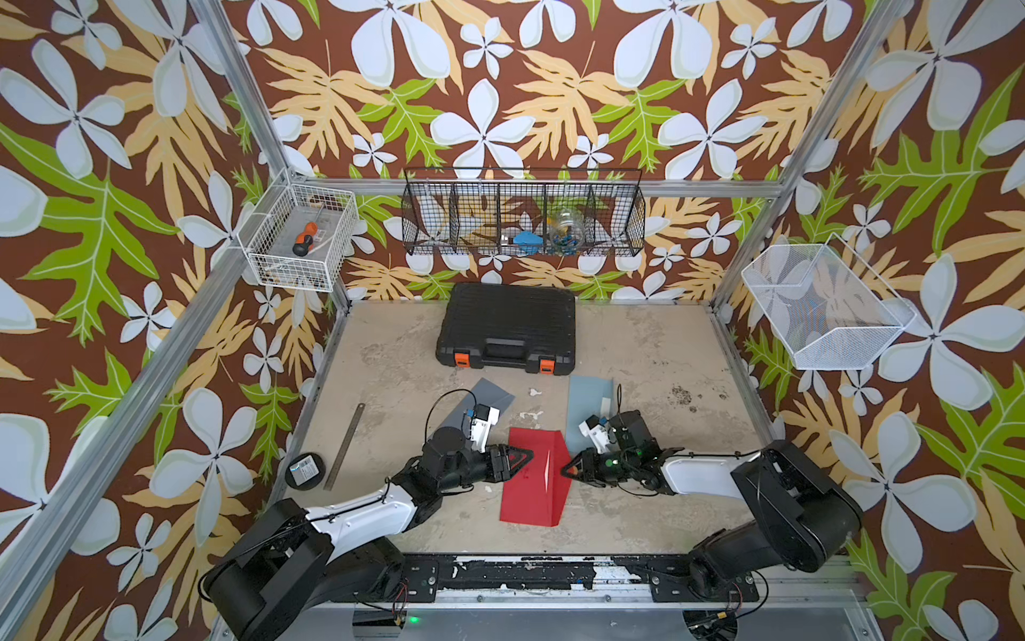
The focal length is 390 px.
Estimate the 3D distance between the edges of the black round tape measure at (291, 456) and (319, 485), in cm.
9.7
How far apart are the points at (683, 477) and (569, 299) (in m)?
0.63
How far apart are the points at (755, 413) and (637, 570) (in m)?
0.53
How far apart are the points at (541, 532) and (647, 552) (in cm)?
21.8
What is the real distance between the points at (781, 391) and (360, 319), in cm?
118.3
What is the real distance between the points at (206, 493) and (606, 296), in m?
1.10
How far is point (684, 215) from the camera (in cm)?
103.2
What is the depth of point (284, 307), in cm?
96.1
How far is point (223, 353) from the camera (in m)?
0.74
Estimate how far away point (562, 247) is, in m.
0.96
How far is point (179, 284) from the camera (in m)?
0.64
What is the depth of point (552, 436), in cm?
95.0
